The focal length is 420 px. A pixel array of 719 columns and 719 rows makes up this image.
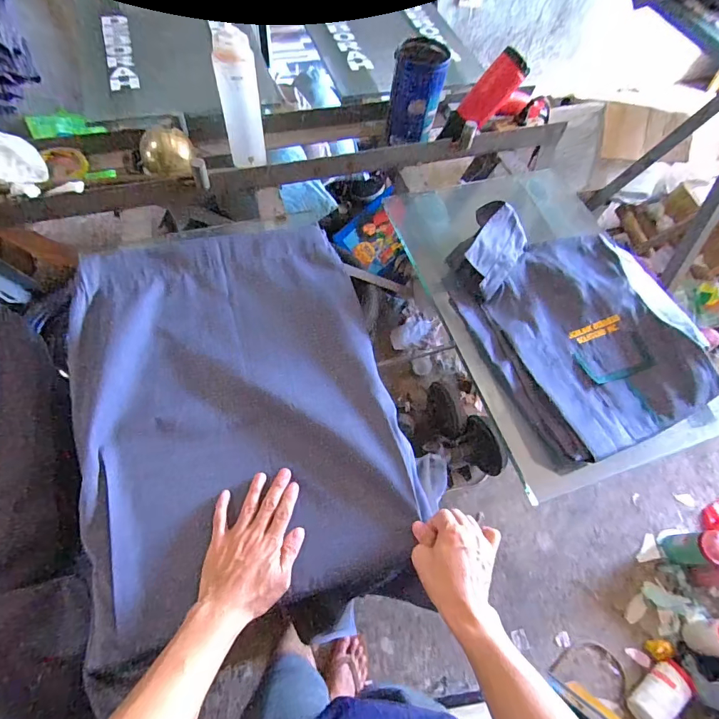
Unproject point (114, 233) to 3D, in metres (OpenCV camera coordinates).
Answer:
(-0.453, -0.233, 0.769)

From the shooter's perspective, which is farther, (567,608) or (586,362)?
(567,608)

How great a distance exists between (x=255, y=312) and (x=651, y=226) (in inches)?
83.79

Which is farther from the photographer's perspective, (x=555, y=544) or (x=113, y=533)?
(x=555, y=544)

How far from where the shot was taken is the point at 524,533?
1.388 meters

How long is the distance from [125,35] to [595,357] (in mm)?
1340

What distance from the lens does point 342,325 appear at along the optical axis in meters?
0.662

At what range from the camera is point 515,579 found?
131.8cm

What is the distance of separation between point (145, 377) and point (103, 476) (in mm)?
144

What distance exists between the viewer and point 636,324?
69.2 cm

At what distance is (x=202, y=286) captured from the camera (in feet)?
2.302

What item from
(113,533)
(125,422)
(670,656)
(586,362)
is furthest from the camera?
(670,656)

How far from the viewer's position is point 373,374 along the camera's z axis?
2.059ft

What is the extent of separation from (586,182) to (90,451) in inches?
79.81

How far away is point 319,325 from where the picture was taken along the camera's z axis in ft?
2.177

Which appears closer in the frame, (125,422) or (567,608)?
(125,422)

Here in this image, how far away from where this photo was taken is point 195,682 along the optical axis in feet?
1.254

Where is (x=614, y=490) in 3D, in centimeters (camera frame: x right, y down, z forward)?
(91.2, 46.8, 148.8)

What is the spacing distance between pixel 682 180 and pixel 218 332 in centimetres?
214.8

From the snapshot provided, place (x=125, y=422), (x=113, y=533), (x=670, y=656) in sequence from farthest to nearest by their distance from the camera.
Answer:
(x=670, y=656), (x=125, y=422), (x=113, y=533)

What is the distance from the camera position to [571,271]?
28.40 inches

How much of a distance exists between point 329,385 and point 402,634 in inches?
40.53

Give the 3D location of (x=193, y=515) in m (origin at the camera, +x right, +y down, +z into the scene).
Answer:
(-0.215, 0.202, 0.539)
